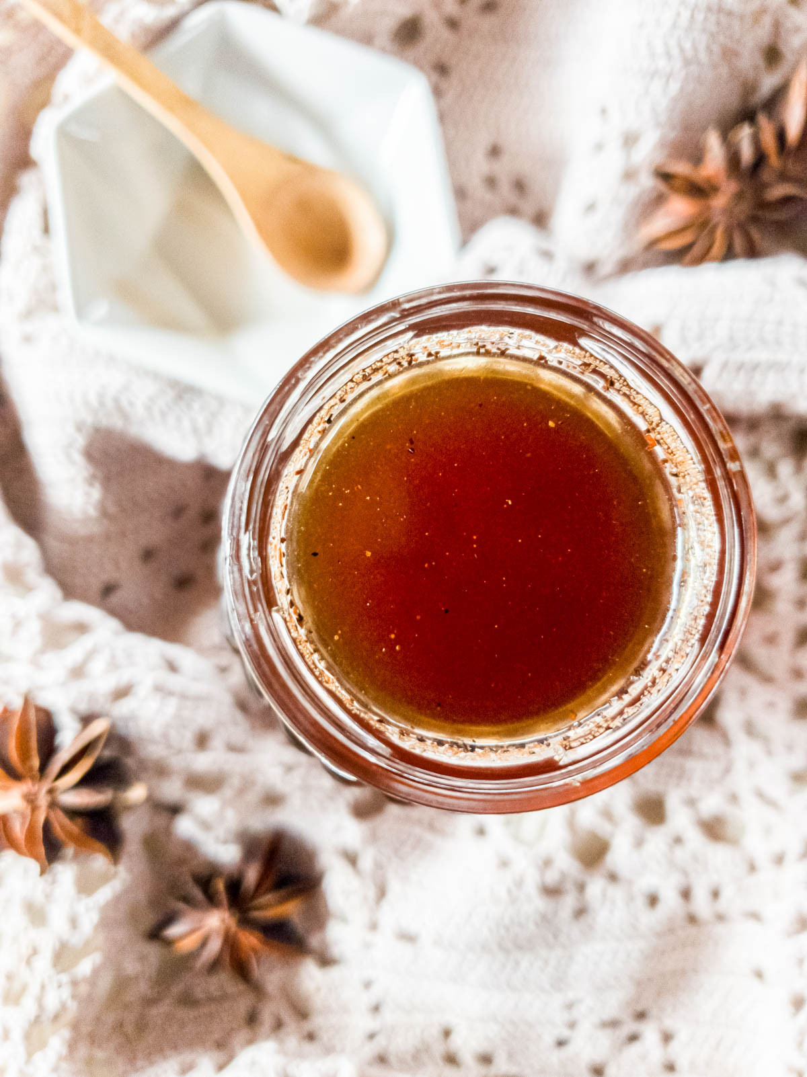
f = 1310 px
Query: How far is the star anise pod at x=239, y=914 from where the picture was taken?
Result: 8.0 inches
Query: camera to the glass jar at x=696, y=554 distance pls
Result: 7.3 inches
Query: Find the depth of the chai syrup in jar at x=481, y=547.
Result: 7.2 inches
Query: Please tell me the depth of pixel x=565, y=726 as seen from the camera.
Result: 7.3 inches
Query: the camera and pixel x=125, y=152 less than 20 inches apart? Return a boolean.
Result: true
